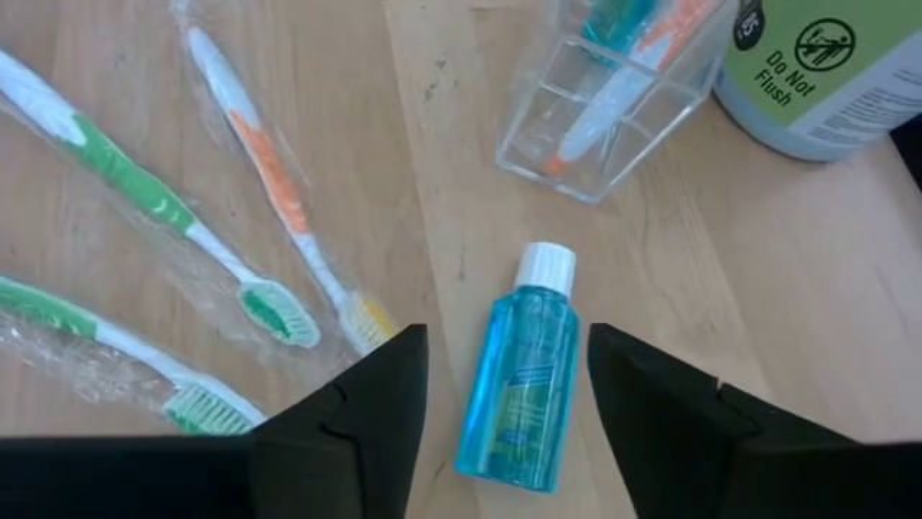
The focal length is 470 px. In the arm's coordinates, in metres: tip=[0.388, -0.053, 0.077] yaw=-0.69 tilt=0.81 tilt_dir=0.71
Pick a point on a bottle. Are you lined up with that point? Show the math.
Bottle: pixel (510, 449)
Where the gripper would land if lowered vertically: (455, 393)
Error right in the image ≈ 0.015 m
Error up in the image ≈ -0.021 m
Image right, in the arm's axes = (cos(yaw), sin(yaw)) = (cos(-0.69), sin(-0.69)) = (0.771, -0.637)
Image up, in the arm's axes = (-sin(yaw), cos(yaw)) = (0.637, 0.771)
Move = error right × image right + error up × image up = 0.015 × (0.771, -0.637) + (-0.021) × (0.637, 0.771) = (-0.002, -0.026) m
Goal = tip + move = (0.388, -0.053) + (-0.002, -0.026) = (0.386, -0.079) m
Length of the move = √((-0.002)² + (-0.026)²) = 0.026 m
Lined up (within 0.02 m)? 0.026 ≥ 0.02, so no
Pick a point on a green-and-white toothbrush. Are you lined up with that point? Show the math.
Green-and-white toothbrush: pixel (206, 410)
Where the gripper would land if lowered vertically: (455, 393)
Error right in the image ≈ -0.083 m
Error up in the image ≈ -0.010 m
Image right, in the arm's axes = (cos(yaw), sin(yaw)) = (cos(-0.69), sin(-0.69)) = (0.771, -0.637)
Image up, in the arm's axes = (-sin(yaw), cos(yaw)) = (0.637, 0.771)
Move = error right × image right + error up × image up = -0.083 × (0.771, -0.637) + (-0.010) × (0.637, 0.771) = (-0.070, 0.045) m
Goal = tip + move = (0.388, -0.053) + (-0.070, 0.045) = (0.318, -0.008) m
Length of the move = √((-0.070)² + 0.045²) = 0.083 m
Lined up (within 0.02 m)? 0.083 ≥ 0.02, so no
